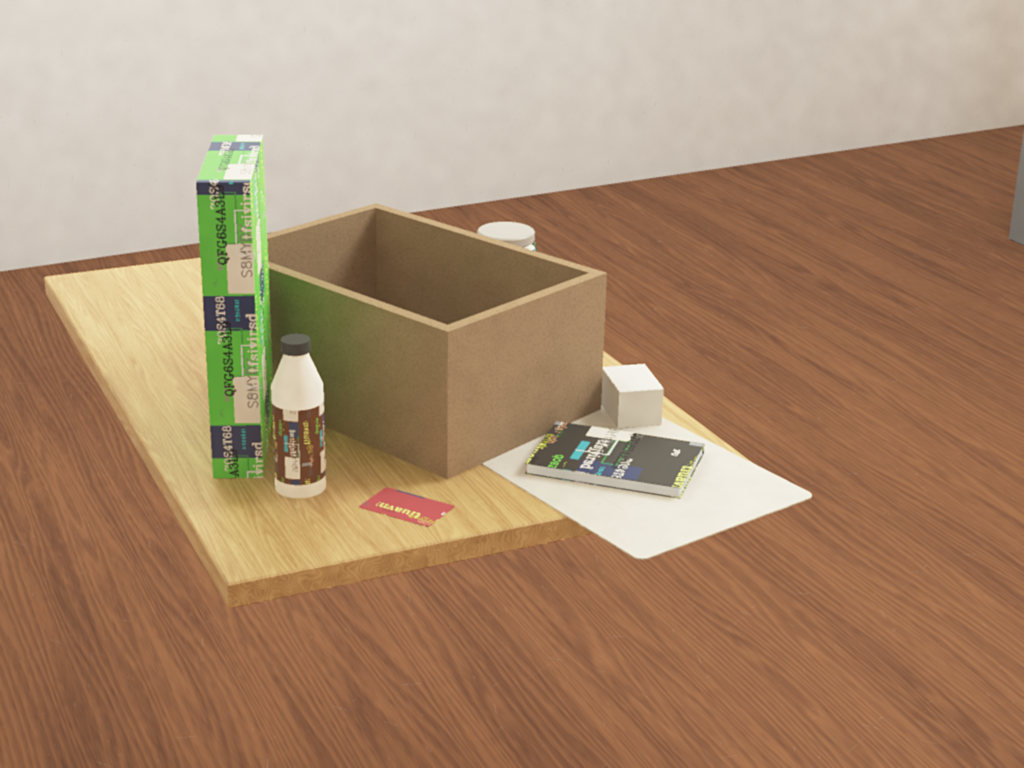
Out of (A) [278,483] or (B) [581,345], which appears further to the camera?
(B) [581,345]

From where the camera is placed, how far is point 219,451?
1786 millimetres

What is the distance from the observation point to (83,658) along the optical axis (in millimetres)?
2810

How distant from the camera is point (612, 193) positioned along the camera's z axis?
5.362 metres

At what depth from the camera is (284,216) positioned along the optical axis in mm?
4935

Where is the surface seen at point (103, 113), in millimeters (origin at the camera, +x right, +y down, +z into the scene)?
(-1109, -735, 4562)

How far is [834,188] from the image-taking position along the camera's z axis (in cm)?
545.9

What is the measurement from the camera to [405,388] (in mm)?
1807

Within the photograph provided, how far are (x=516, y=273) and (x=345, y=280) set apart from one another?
0.253 metres

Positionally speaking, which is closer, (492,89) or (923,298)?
(923,298)

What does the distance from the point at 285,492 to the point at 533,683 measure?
1.107 meters

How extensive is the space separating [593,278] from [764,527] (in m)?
1.497

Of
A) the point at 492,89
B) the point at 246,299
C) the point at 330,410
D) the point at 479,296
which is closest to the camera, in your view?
the point at 246,299

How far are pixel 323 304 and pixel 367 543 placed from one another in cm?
31.8

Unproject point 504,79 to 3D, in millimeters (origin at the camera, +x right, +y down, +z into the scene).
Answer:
(-23, -930, 5133)

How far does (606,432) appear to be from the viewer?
188.9cm

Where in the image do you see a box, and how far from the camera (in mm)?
[632, 396], 1918 mm

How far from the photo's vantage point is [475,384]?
1793 mm
